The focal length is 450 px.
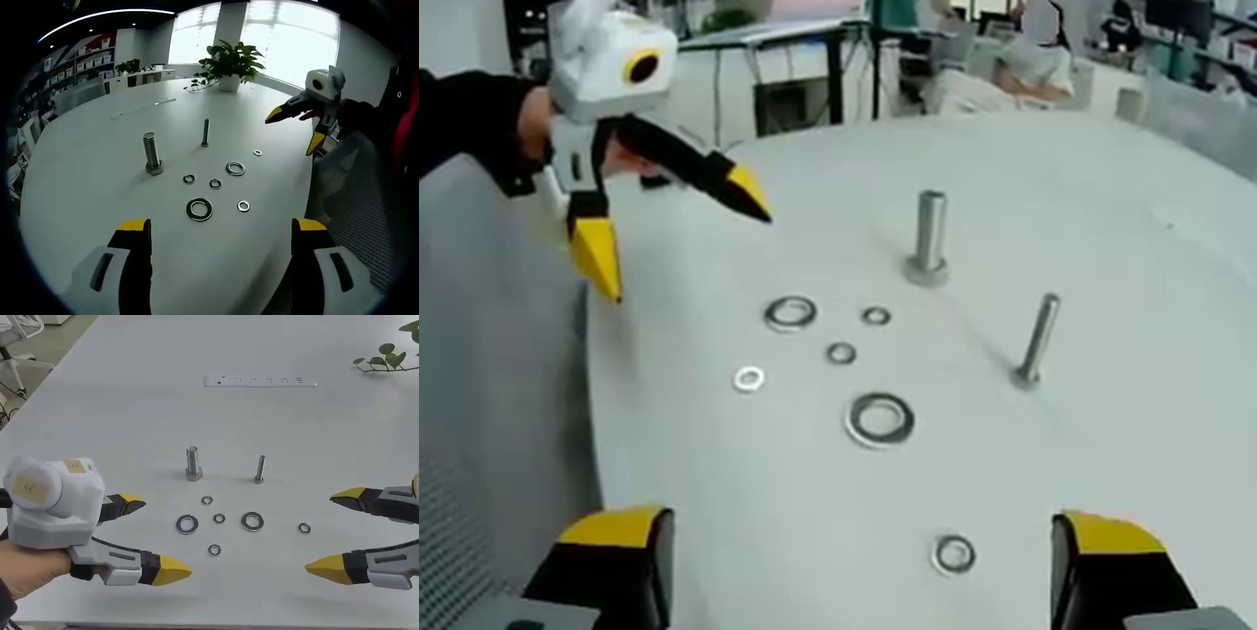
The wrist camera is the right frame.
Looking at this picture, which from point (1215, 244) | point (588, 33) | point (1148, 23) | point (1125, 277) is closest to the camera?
point (588, 33)

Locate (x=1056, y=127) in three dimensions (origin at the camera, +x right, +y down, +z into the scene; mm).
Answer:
(416, -362, 732)

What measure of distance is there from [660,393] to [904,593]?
17.2 centimetres

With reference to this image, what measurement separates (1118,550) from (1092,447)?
16.2 cm

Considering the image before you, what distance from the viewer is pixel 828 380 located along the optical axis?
0.821ft

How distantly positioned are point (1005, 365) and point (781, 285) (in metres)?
0.167

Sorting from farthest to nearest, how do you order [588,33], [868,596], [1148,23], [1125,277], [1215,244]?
[1148,23] > [1215,244] > [1125,277] > [588,33] > [868,596]

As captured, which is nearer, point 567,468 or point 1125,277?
point 567,468

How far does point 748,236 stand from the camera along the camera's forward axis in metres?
0.387

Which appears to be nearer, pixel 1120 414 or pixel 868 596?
pixel 868 596

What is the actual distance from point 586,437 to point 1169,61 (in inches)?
158.97

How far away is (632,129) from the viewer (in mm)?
282

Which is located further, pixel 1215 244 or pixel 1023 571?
pixel 1215 244

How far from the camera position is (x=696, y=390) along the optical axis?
24.6cm

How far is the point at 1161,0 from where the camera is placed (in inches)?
85.08

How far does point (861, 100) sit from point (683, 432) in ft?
7.342

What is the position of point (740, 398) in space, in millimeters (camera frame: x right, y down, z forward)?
(-54, 47, 241)

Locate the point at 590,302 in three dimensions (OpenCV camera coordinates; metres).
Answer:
(-0.199, -0.011, 0.320)

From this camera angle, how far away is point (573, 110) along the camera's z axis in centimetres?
20.6

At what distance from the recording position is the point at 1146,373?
239mm

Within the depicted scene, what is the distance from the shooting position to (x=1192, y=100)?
755mm

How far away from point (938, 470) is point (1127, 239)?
340 millimetres

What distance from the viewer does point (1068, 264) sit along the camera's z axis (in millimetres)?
341
